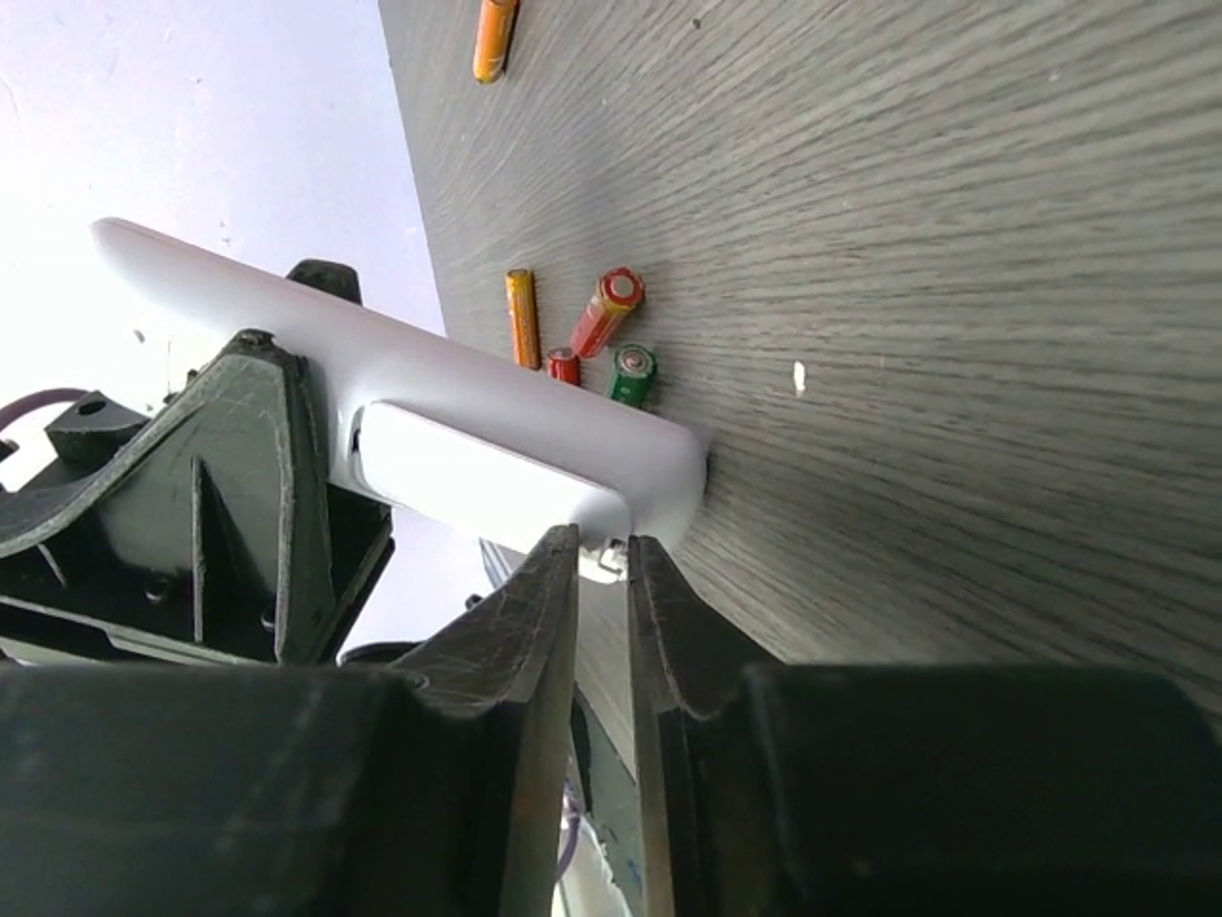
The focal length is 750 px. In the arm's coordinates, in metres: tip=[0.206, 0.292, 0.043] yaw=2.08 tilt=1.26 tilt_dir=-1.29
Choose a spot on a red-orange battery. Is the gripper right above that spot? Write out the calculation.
Red-orange battery: pixel (621, 291)
Going straight down, the gripper lands at: (609, 546)
Offset right in the image ≈ -0.053 m
Offset up in the image ≈ 0.028 m
Image right, in the arm's axes = (cos(yaw), sin(yaw)) = (cos(2.08), sin(2.08)) = (-0.487, 0.873)
Image up, in the arm's axes = (-sin(yaw), cos(yaw)) = (-0.873, -0.487)
Move = offset right * image right + offset up * image up = -0.053 * (-0.487, 0.873) + 0.028 * (-0.873, -0.487) = (0.001, -0.060) m
Target = tip + move = (0.206, 0.292) + (0.001, -0.060) = (0.207, 0.232) m
Distance to move = sqrt(0.001^2 + (-0.060)^2) = 0.060 m
Lined up (within 0.02 m)? 0.060 >= 0.02, so no
